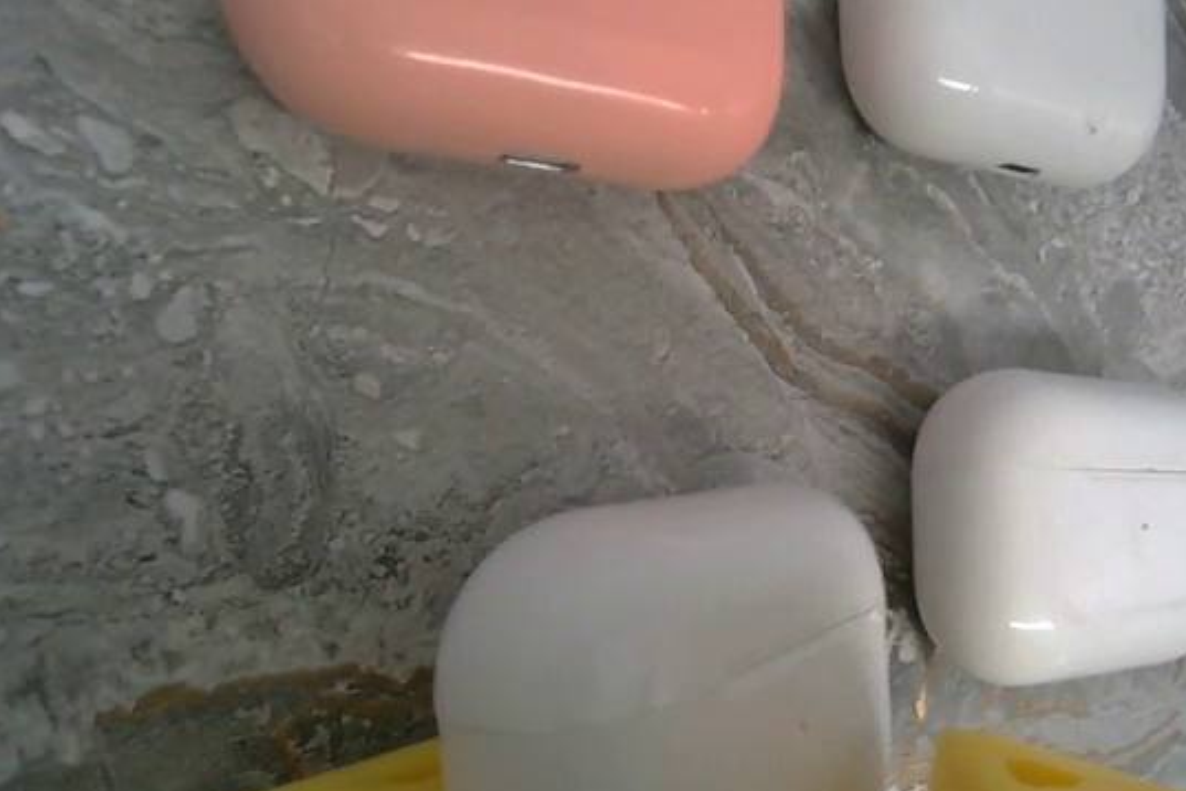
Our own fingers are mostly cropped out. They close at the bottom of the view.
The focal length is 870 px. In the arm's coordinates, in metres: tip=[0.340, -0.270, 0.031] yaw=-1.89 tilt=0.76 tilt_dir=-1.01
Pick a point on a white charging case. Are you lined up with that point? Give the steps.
White charging case: at (999, 43)
Spot straight below the gripper: (720, 780)
Gap right in the image ≈ 0.040 m
Gap up in the image ≈ 0.093 m
Image right, in the arm's axes = (cos(yaw), sin(yaw)) = (cos(-1.89), sin(-1.89)) = (-0.314, -0.949)
Image up, in the arm's axes = (-sin(yaw), cos(yaw)) = (0.949, -0.314)
Move = gap right * image right + gap up * image up = 0.040 * (-0.314, -0.949) + 0.093 * (0.949, -0.314) = (0.076, -0.067) m
Target = tip + move = (0.340, -0.270) + (0.076, -0.067) = (0.416, -0.337) m
Distance to move = sqrt(0.076^2 + (-0.067)^2) = 0.101 m
Lined up (within 0.02 m)? 0.101 >= 0.02, so no
